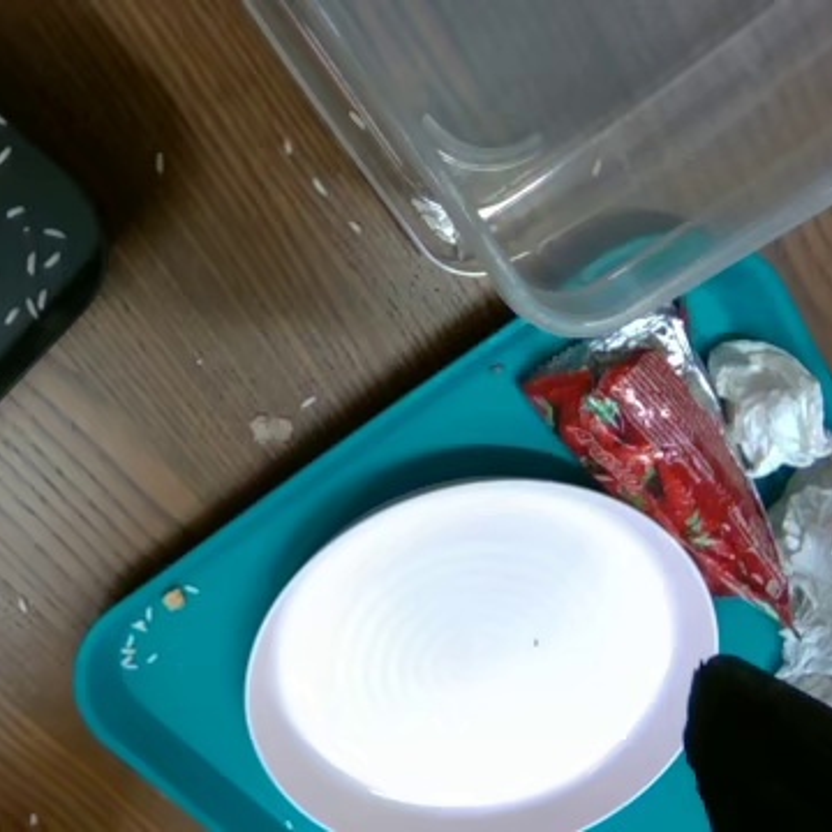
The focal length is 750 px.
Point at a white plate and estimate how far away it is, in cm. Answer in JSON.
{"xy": [486, 636], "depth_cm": 30.3}
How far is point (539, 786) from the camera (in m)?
0.332
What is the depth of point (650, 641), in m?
0.304
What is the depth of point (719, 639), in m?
0.319
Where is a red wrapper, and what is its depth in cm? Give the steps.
Location: (632, 419)
Opposite edges: (646, 514), (726, 447)
Size in the image = sqrt((726 - 646)^2 + (514 - 447)^2) = 104 px
True size: about 3.5 cm
Depth = focal length * true size / size in the image = 750 * 3.5 / 104 = 25.2 cm
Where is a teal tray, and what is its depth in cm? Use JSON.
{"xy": [461, 431], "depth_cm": 27.4}
